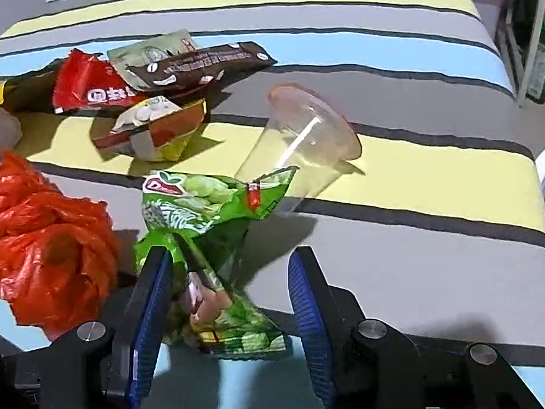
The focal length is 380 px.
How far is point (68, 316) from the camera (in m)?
0.102
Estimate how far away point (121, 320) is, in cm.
8.2
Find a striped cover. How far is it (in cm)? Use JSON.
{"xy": [434, 232], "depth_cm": 13.2}
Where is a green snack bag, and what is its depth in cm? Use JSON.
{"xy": [200, 218], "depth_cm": 11.2}
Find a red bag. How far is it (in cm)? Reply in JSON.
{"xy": [46, 249], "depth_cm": 10.5}
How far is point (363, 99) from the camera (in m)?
0.195
